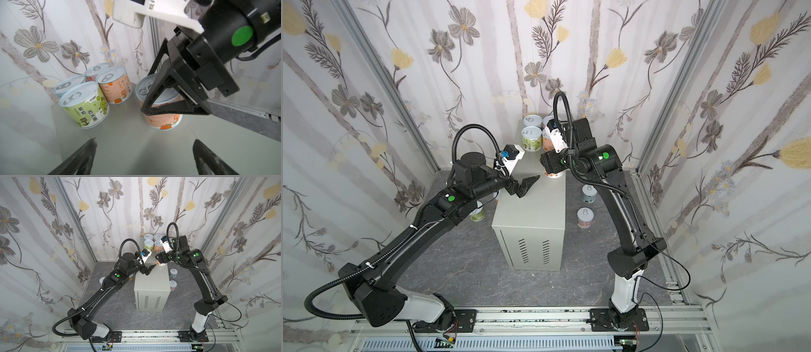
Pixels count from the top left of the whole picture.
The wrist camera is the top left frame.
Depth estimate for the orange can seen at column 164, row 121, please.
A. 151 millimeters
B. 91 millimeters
A
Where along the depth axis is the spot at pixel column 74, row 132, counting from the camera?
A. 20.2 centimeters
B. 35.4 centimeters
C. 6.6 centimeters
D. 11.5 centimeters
A
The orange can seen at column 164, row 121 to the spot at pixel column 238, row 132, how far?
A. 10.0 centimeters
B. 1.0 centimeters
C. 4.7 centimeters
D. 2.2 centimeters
A
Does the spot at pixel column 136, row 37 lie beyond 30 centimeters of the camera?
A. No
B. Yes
B
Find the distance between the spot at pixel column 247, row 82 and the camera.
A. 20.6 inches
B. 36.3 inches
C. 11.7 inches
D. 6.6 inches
A
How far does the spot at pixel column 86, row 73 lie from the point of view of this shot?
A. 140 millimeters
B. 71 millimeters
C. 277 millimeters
C
